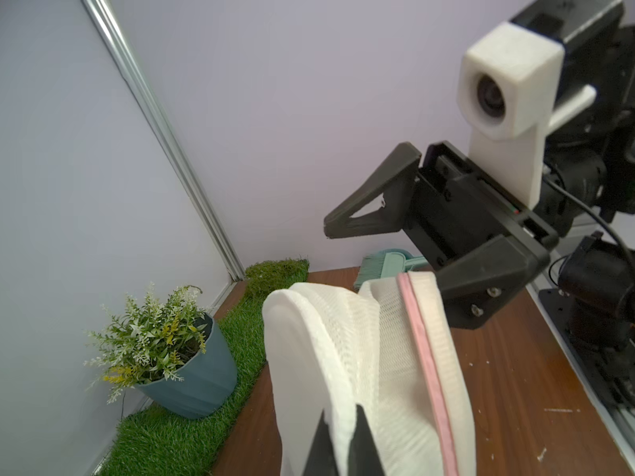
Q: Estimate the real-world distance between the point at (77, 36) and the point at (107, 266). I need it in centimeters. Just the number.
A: 36.3
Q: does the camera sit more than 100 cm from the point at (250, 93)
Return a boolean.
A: False
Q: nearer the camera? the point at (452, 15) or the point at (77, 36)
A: point at (452, 15)
